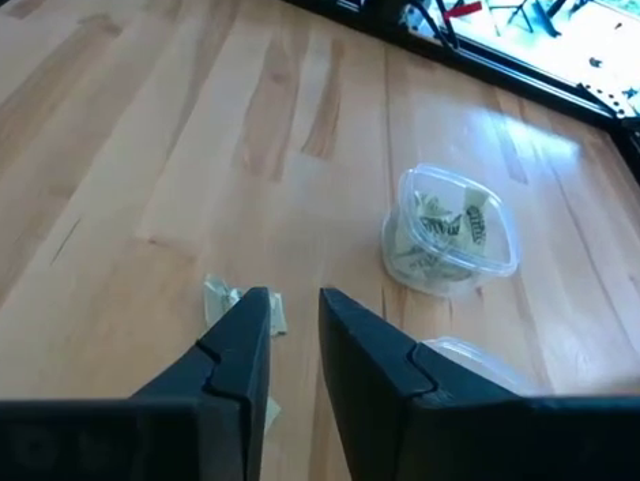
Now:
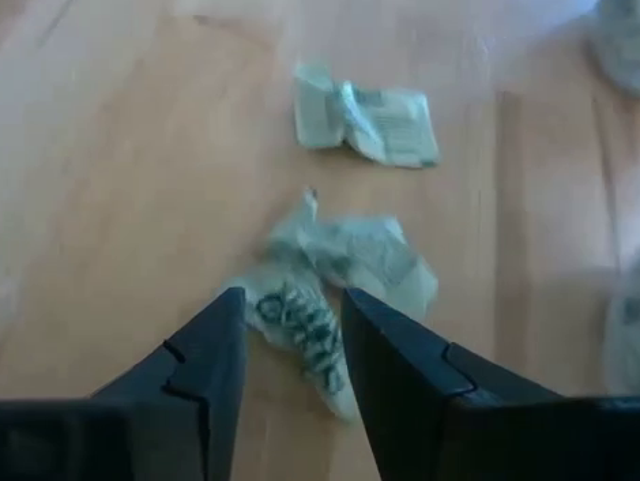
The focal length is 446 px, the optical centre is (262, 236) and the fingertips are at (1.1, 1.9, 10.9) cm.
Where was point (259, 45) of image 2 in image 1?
[186, 259]
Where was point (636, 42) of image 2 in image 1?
[398, 261]
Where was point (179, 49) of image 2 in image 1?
[138, 262]
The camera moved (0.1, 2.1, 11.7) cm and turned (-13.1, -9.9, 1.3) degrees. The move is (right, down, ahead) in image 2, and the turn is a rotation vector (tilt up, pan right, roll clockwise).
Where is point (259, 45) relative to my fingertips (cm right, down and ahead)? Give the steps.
Same point in image 1: (186, 259)
Lens distortion: small
With the camera's turn undone = (186, 259) rotated by (13.1, 9.9, -1.3) degrees = (263, 157)
Disparity in y = 157 − 45 = 112 px
Pixels from centre = 157 − 236 = -79 px
Depth = (focal length × move down − pixels from centre × move ahead) / disparity = (446 × 2.1 − (-79) × 11.7) / 112 = (936.6 − (-924.3)) / 112 = 1860.9 / 112 = 16.6 cm
Right of the camera = (x − centre x) × depth / focal length = (259 − 262) × 16.6 / 446 = -0.1 cm
Down from the camera = (y − centre y) × depth / focal length = (45 − 236) × 16.6 / 446 = -7.1 cm
From the fingertips = (right, down, depth) − fingertips = (-0.1, -7.1, 16.6) − (1.1, 1.9, 10.9) = (-1.2, -9.0, 5.7) cm
Between the fingers? no
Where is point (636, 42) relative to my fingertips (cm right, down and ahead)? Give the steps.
Same point in image 1: (398, 261)
Lens distortion: small
With the camera's turn undone = (398, 261) rotated by (13.1, 9.9, -1.3) degrees = (490, 152)
Disparity in x = 490 − 636 = -146 px
Pixels from centre = 490 − 262 = 228 px
Depth = (focal length × move right − pixels from centre × move ahead) / disparity = (446 × 0.1 − 228 × 11.7) / (-146) = (44.6 − 2667.6) / (-146) = -2623 / (-146) = 18.0 cm
Right of the camera ≈ 15.3 cm
Down from the camera ≈ -7.9 cm
From the fingertips = (right, down, depth) − fingertips = (15.3, -7.9, 18.0) − (1.1, 1.9, 10.9) = (14.2, -9.8, 7.1) cm
Between the fingers? no
